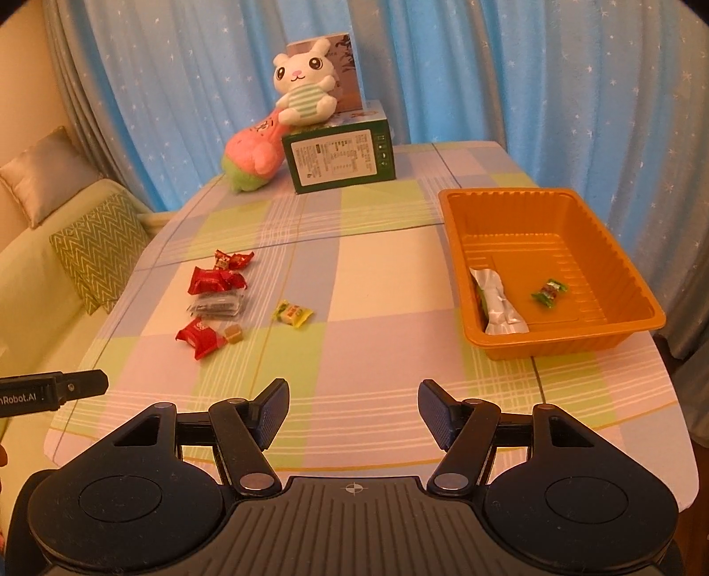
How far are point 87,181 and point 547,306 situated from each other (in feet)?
5.803

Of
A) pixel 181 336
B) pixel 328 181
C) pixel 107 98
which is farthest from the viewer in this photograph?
pixel 107 98

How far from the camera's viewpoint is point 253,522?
45 millimetres

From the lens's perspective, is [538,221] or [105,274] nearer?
[538,221]

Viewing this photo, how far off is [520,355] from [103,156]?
5.895 ft

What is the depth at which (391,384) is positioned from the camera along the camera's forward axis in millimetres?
318

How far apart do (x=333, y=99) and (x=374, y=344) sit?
1.514 feet

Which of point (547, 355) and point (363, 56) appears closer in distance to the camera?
point (547, 355)

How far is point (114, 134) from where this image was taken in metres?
1.075

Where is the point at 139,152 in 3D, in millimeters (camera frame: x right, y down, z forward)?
(-976, -701, 1161)

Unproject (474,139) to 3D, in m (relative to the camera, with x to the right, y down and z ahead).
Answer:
(0.340, -0.472, 0.810)

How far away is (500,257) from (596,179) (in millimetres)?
677

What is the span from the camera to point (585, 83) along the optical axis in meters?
0.536

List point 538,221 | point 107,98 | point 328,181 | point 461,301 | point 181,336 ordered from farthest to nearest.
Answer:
point 107,98, point 328,181, point 538,221, point 181,336, point 461,301

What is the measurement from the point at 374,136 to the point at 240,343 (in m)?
0.443

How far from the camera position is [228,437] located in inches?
2.83

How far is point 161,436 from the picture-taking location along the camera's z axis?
66 millimetres

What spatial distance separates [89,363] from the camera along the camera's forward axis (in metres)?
0.409

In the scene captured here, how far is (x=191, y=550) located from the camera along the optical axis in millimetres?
36

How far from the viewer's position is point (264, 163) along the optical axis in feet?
2.073

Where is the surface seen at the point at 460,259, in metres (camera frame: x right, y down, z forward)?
(0.110, -0.048, 0.330)

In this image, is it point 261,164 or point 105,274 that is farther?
point 105,274

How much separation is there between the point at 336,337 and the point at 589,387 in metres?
0.280
